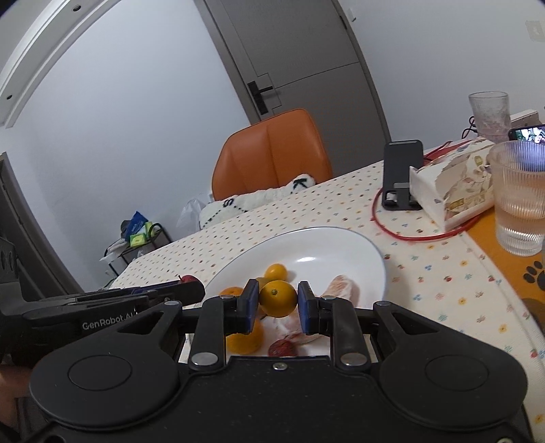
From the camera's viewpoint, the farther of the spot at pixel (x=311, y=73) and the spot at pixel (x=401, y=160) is the spot at pixel (x=311, y=73).
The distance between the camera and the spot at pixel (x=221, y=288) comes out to 29.8 cm.
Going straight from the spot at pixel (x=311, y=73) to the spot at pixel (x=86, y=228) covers 242.1 cm.
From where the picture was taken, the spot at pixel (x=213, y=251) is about 46.9 cm away.
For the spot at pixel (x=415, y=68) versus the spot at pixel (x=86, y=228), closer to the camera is the spot at pixel (x=415, y=68).
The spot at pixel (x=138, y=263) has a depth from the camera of 58.7 cm.
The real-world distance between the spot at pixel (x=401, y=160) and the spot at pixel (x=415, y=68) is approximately 94.0 cm.
